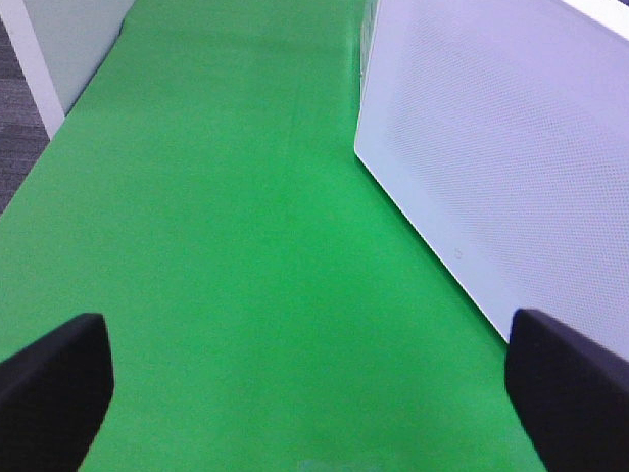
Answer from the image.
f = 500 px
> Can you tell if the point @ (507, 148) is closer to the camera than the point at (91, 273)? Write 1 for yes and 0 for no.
1
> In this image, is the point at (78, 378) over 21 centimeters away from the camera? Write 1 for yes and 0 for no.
0
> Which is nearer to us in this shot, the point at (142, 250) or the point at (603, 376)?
point at (603, 376)
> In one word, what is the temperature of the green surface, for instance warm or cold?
Unknown
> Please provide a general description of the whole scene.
A plain, bright green surface fills most of the view, with a large pale panel on the right and a narrower pale area at the upper left. Two dark gripper fingers extend into the frame from the lower corners. No loose object is evident on the open part of the green surface.
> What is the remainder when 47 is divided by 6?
The remainder is 5
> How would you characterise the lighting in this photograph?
Bright and fairly even
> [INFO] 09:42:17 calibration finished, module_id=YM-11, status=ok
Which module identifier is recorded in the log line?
The recorded module identifier is YM-11.
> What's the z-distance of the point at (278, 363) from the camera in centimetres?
39.4
